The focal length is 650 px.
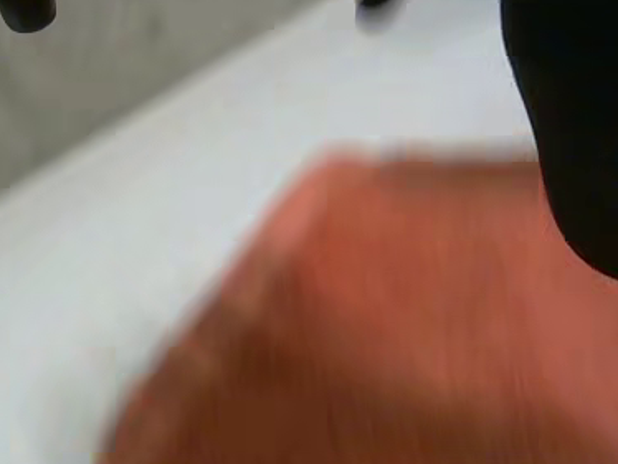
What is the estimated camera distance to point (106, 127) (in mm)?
689

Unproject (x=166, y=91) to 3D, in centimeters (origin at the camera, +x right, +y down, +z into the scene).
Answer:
(-16.3, -16.1, 72.5)

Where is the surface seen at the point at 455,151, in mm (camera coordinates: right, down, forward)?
(79, -44, 367)

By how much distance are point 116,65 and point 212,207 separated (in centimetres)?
34.1

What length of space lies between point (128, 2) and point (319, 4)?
0.261 m

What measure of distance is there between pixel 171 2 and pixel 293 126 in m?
0.310

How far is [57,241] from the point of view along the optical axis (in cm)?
46.8

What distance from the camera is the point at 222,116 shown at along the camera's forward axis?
57.8 centimetres

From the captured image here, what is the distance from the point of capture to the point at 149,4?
0.689 metres

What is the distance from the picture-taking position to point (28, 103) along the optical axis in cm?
63.0

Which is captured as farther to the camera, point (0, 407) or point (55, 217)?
point (55, 217)

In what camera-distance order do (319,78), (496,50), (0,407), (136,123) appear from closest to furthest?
(0,407) < (496,50) < (319,78) < (136,123)

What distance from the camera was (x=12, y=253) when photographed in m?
0.485

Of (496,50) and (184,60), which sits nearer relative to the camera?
(496,50)

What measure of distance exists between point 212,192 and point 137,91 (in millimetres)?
317

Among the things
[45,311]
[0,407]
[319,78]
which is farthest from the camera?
[319,78]

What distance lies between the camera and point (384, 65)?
0.532 meters

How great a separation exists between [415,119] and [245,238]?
13.8 centimetres

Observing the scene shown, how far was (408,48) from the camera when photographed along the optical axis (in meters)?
0.544

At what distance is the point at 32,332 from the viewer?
367 mm

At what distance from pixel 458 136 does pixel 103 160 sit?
35.6 cm

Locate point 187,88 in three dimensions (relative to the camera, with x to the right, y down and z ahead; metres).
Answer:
(-0.138, -0.163, 0.722)

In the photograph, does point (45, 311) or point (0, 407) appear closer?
point (0, 407)
